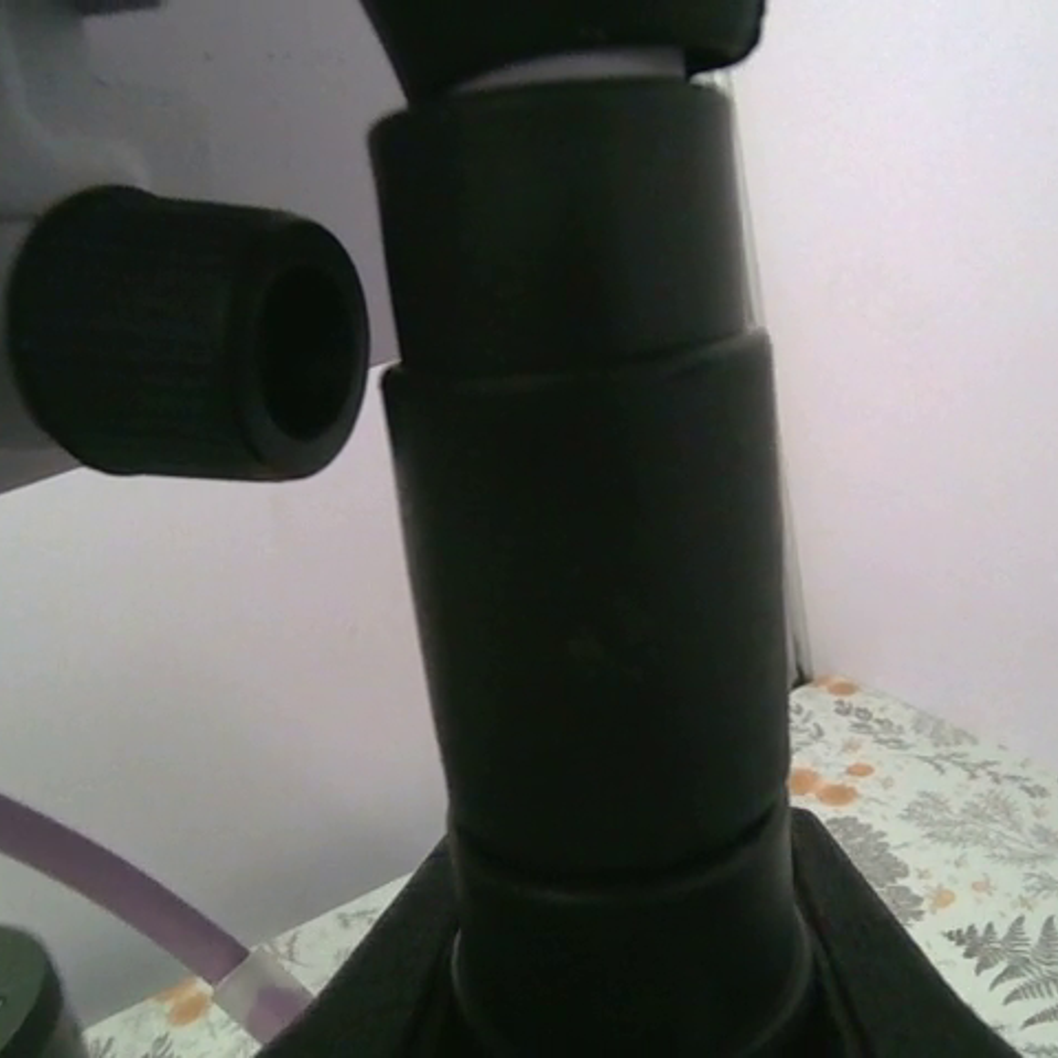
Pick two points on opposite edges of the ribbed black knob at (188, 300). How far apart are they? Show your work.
Physical size ≈ 2.3 cm
Edges: (180, 476), (194, 201)
Apparent size = √((194 - 180)² + (476 - 201)²) = 275 px
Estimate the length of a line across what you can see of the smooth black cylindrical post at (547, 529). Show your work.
Physical size ≈ 2.5 cm
Edges: (404, 538), (783, 515)
Apparent size = √((783 - 404)² + (538 - 515)²) = 380 px
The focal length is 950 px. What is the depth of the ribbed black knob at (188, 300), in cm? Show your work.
Depth = focal length × physical size / apparent size = 950 × 2.3 / 275 = 7.9 cm
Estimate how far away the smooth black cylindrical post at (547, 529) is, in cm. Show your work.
Depth = focal length × physical size / apparent size = 950 × 2.5 / 380 = 6.2 cm
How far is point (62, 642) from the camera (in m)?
0.661
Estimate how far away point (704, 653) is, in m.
0.060
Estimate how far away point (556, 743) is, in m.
0.060
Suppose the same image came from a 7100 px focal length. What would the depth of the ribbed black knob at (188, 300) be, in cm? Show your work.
Depth = focal length × physical size / apparent size = 7100 × 2.3 / 275 = 59.4 cm
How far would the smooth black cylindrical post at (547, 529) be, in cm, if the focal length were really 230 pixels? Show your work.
Depth = focal length × physical size / apparent size = 230 × 2.5 / 380 = 1.5 cm
